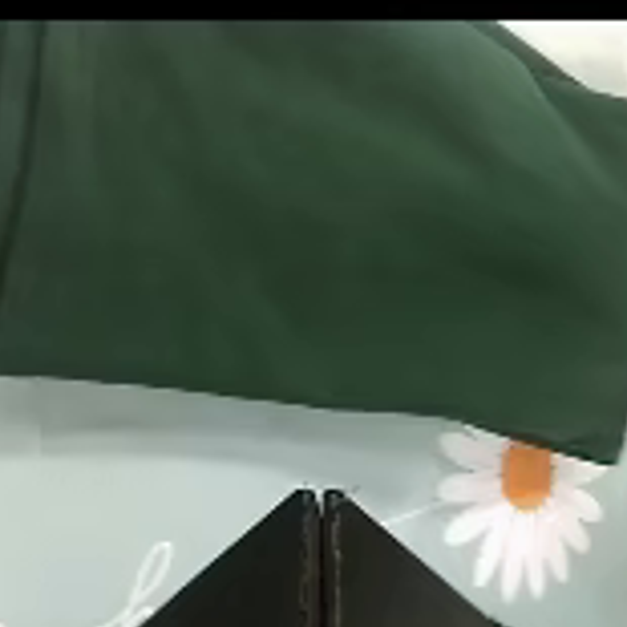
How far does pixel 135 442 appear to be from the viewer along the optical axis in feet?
1.110

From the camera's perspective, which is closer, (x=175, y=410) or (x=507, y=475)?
(x=175, y=410)

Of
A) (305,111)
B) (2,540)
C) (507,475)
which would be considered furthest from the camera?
(507,475)

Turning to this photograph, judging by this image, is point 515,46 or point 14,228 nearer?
point 14,228

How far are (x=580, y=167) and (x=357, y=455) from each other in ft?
0.541

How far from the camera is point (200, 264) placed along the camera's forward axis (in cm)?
35.0

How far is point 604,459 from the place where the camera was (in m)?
0.467

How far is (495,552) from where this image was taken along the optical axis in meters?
0.441

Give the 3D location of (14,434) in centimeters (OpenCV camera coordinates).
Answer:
(-9.6, 3.9, 31.3)

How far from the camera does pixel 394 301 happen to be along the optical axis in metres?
0.393

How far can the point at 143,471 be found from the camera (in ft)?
1.112

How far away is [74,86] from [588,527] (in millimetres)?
323

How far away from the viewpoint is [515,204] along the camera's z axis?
1.359 ft

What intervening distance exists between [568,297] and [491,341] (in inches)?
1.75

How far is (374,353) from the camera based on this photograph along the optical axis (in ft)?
1.275

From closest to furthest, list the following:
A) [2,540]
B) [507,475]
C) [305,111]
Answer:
1. [2,540]
2. [305,111]
3. [507,475]

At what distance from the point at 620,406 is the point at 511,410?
2.64 inches

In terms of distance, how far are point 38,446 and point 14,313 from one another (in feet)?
0.147

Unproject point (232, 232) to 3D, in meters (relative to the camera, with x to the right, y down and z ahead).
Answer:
(-0.029, -0.029, 0.357)

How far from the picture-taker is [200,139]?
0.352 metres

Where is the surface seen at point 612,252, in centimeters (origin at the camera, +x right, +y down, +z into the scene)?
(13.7, -2.8, 44.4)

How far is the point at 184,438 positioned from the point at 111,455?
29 millimetres

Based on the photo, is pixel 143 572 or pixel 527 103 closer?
pixel 143 572
